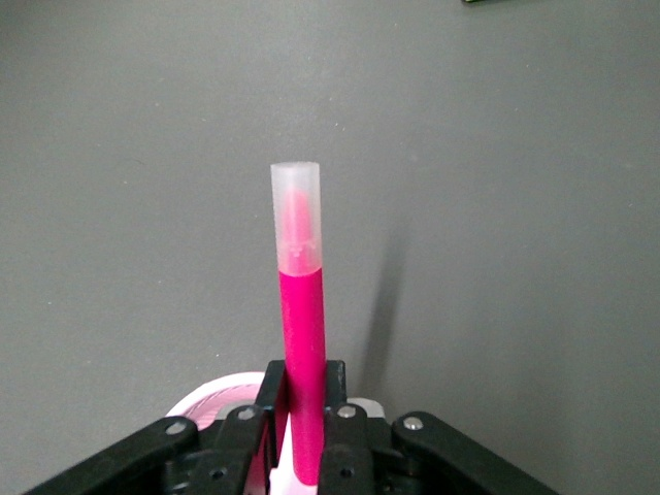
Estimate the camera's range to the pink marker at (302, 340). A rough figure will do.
About 14 centimeters
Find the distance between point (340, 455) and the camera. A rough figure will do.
About 9 centimeters
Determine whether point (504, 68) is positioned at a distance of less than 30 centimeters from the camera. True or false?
False
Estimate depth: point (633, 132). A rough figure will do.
About 35 centimeters
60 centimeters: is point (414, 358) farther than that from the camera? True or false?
False
